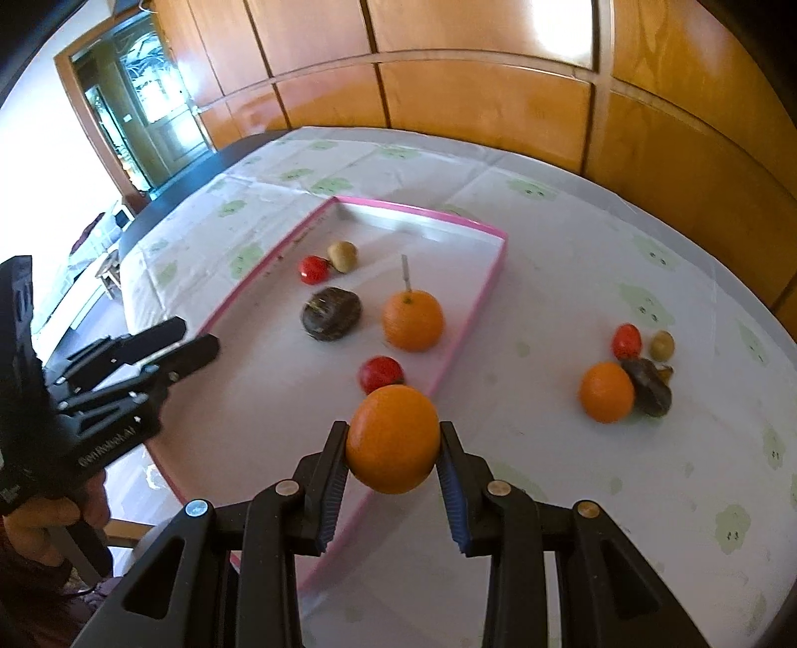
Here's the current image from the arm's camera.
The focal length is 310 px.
1. If a photographer sorted just the tomato at (381, 374) and the orange at (392, 439) into near and far layers, would the orange at (392, 439) go in the background or the foreground?
the foreground
2. If the camera's near clipping plane were pushed steadily outward, which of the tomato at (381, 374) or the orange at (392, 439) would get clipped first?
the orange
